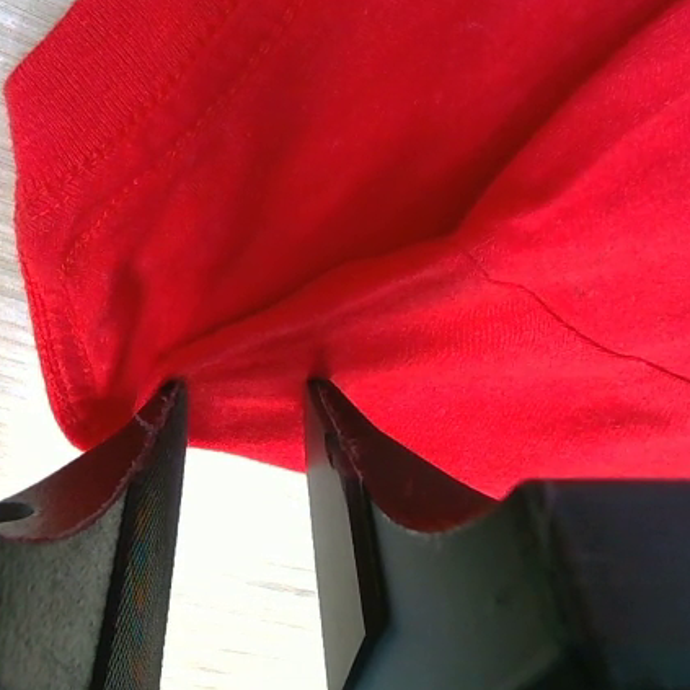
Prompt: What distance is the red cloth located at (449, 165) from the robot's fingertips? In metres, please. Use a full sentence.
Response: The gap between the jaw tips and the red cloth is about 0.067m.

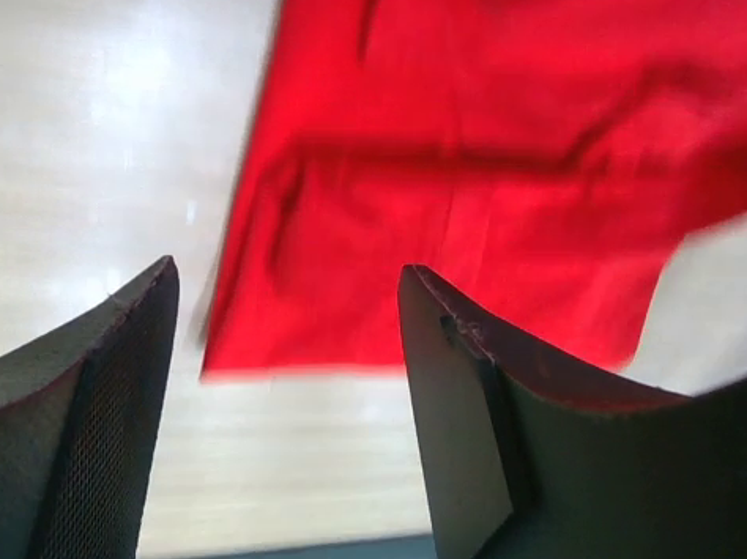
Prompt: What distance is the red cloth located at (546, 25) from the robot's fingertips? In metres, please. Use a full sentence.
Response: The gap between the jaw tips and the red cloth is about 0.173m.

